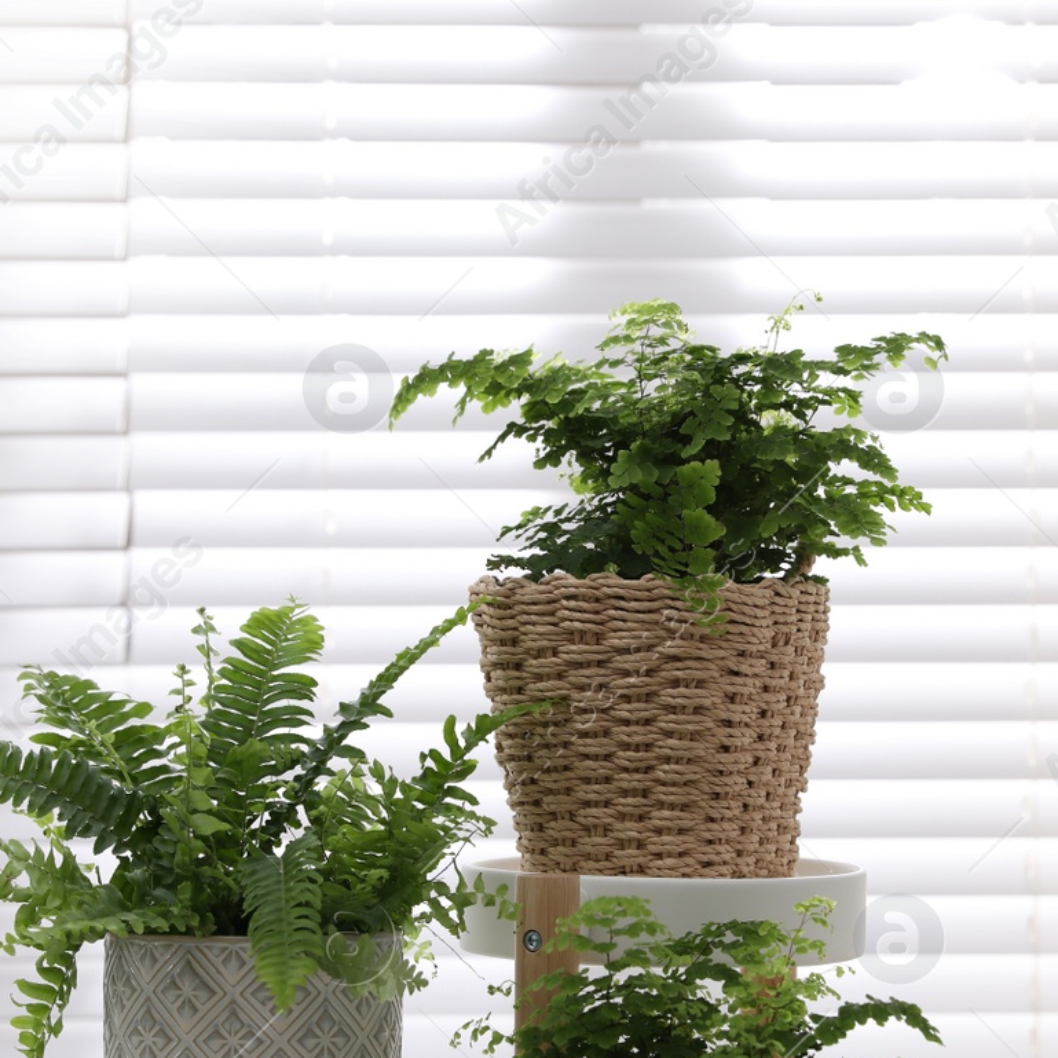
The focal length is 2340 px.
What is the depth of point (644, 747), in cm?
135.7
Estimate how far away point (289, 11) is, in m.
1.764
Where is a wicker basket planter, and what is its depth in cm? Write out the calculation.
Position in the image: (654, 720)
Opposite edges: (482, 672), (804, 768)
Size in the image = sqrt((804 - 482)^2 + (768 - 672)^2) = 336 px
Real size: about 19.6 cm
Distance = focal length * real size / size in the image = 2340 * 19.6 / 336 = 136.5 cm
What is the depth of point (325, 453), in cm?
176.0
